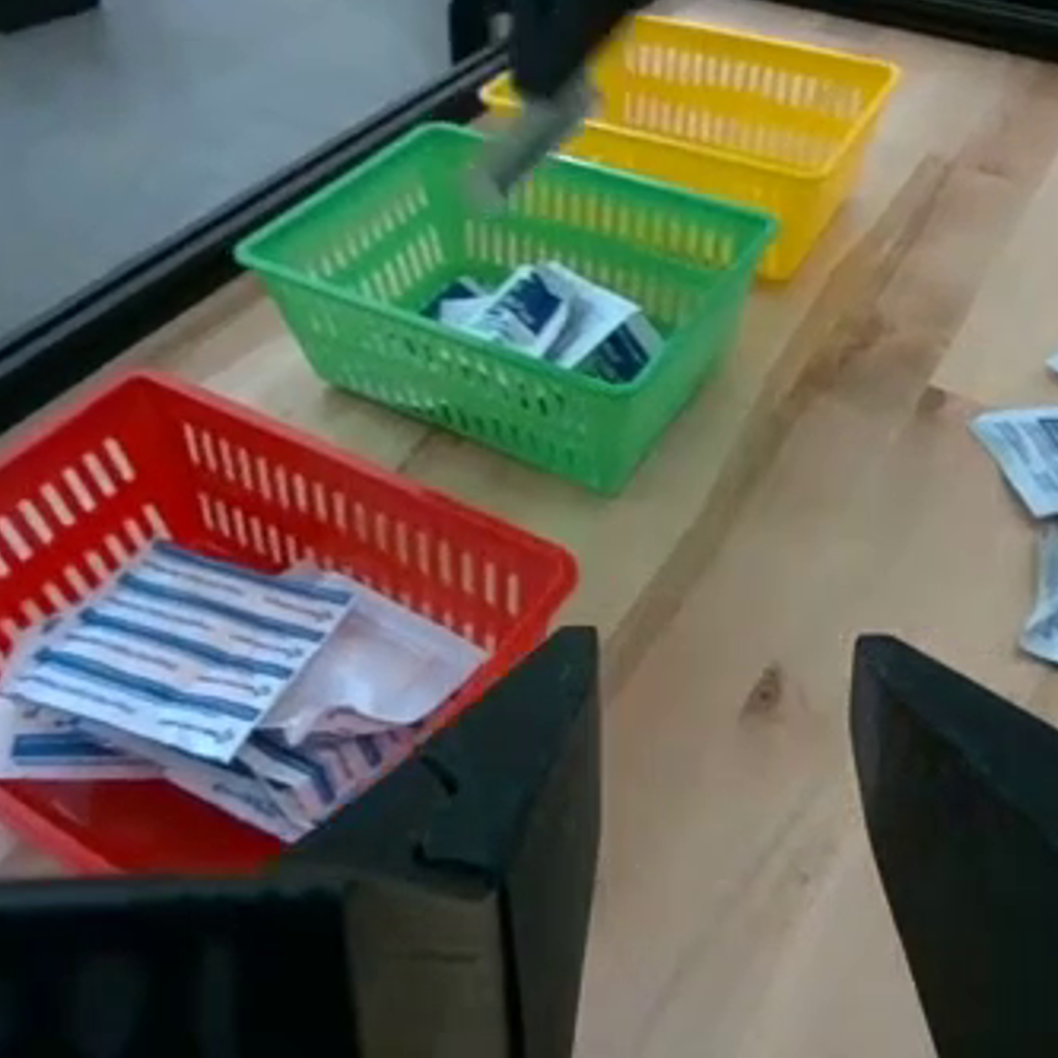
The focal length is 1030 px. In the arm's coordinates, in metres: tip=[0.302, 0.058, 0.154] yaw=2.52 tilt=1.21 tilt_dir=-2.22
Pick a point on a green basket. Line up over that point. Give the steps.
Green basket: pixel (386, 236)
Going straight down, the gripper lands: below the picture
Offset right in the picture ≈ -0.102 m
Offset up in the picture ≈ 0.291 m
Picture right, in the arm's axes = (cos(yaw), sin(yaw)) = (cos(2.52), sin(2.52)) = (-0.813, 0.582)
Picture up, in the arm's axes = (-sin(yaw), cos(yaw)) = (-0.582, -0.813)
Move = offset right × picture right + offset up × picture up = -0.102 × (-0.813, 0.582) + 0.291 × (-0.582, -0.813) = (-0.086, -0.296) m
Goal = tip + move = (0.302, 0.058) + (-0.086, -0.296) = (0.216, -0.238) m
Length of the move = √((-0.086)² + (-0.296)²) = 0.308 m
Lined up to begin with (within 0.02 m)? 0.308 ≥ 0.02, so no
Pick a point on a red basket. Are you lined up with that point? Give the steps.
Red basket: pixel (160, 465)
Going straight down, the gripper lands: below the picture
Offset right in the picture ≈ -0.144 m
Offset up in the picture ≈ 0.162 m
Picture right, in the arm's axes = (cos(yaw), sin(yaw)) = (cos(2.52), sin(2.52)) = (-0.813, 0.582)
Picture up, in the arm's axes = (-sin(yaw), cos(yaw)) = (-0.582, -0.813)
Move = offset right × picture right + offset up × picture up = -0.144 × (-0.813, 0.582) + 0.162 × (-0.582, -0.813) = (0.023, -0.216) m
Goal = tip + move = (0.302, 0.058) + (0.023, -0.216) = (0.325, -0.158) m
Length of the move = √(0.023² + (-0.216)²) = 0.217 m
Lined up (within 0.02 m)? 0.217 ≥ 0.02, so no
